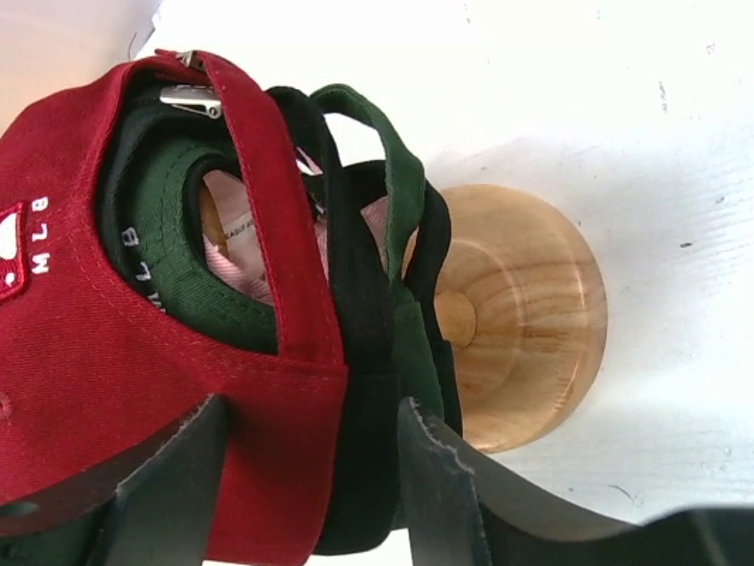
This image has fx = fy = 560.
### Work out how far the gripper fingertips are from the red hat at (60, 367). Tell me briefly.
approx 68 millimeters

